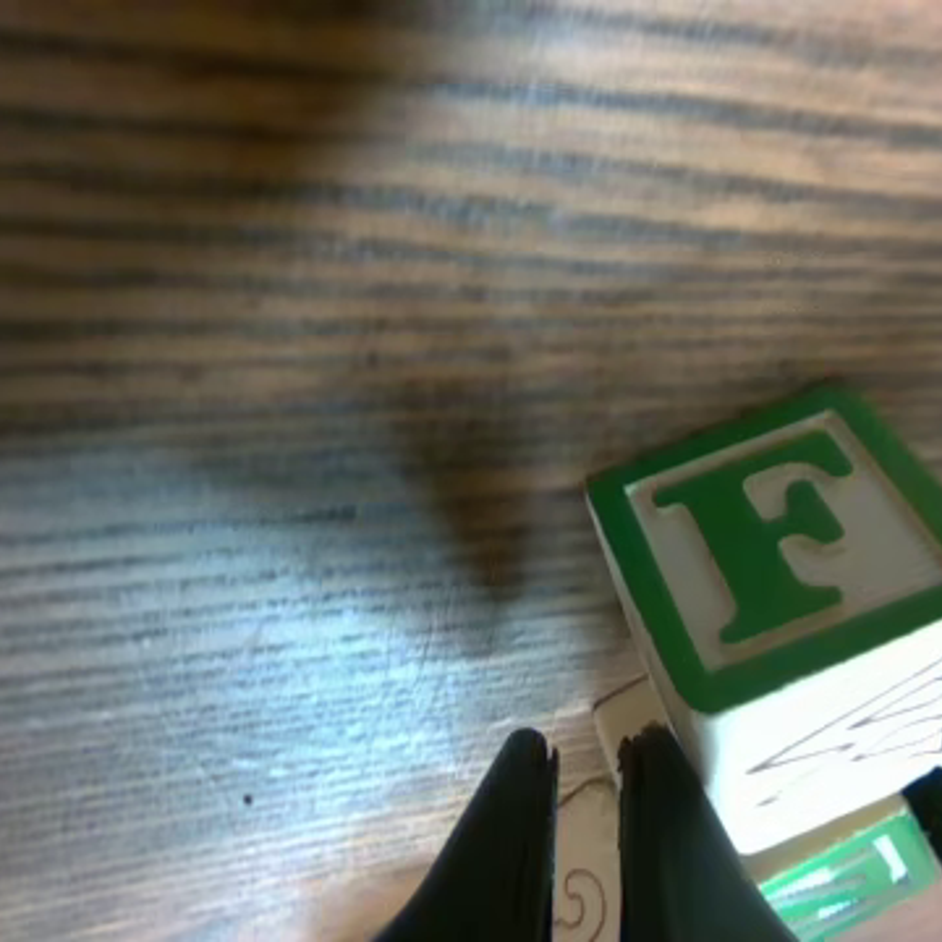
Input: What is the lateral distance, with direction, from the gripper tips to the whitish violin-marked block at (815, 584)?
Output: The side-to-side move that centers the gripper on the whitish violin-marked block at (815, 584) is 2.2 cm to the right.
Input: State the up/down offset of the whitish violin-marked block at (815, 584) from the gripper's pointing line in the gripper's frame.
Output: In the wrist view, the vertical jog that puts the tool tip in line with the whitish violin-marked block at (815, 584) is 3.1 cm up.
